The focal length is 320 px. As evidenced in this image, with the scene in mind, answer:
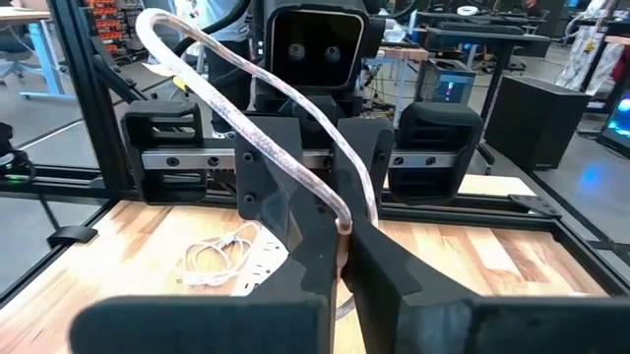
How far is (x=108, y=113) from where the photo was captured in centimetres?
48.2

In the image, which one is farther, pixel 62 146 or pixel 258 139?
pixel 62 146

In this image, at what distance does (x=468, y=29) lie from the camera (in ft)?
6.059

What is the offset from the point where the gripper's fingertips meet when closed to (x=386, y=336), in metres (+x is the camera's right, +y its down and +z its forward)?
(0.005, 0.015, -0.043)

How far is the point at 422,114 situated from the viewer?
0.576 feet

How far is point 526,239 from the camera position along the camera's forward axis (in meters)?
0.493

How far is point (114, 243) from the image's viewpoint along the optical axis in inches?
17.66

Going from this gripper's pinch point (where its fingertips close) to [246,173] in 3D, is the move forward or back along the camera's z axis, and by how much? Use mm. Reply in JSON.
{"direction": "forward", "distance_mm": 46}

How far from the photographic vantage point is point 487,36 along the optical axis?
1798 millimetres

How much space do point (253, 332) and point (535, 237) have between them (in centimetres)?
58.9

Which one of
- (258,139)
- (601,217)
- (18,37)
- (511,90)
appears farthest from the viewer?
(18,37)

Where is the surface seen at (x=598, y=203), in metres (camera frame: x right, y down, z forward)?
(1.735, 0.175, 1.926)

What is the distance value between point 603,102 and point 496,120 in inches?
67.72

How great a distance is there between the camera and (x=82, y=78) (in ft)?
1.467

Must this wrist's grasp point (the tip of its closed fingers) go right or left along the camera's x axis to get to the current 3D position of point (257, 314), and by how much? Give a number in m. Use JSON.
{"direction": "left", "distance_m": 0.016}

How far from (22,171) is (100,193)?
0.176 metres

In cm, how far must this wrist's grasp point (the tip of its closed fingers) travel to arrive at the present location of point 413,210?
44.2

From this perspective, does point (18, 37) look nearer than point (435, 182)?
No

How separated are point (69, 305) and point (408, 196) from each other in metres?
0.397

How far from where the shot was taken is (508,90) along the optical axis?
2.282 meters

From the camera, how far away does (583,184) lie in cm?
212.6

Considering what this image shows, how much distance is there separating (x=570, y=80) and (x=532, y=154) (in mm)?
2088

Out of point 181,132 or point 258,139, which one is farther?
point 181,132

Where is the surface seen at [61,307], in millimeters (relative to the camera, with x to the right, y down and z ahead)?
(-283, 149, 355)

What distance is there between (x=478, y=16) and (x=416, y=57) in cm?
60.8

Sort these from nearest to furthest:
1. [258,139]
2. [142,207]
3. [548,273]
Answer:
[258,139]
[548,273]
[142,207]

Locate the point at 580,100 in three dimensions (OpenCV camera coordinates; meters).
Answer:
(1.674, -0.462, 1.981)
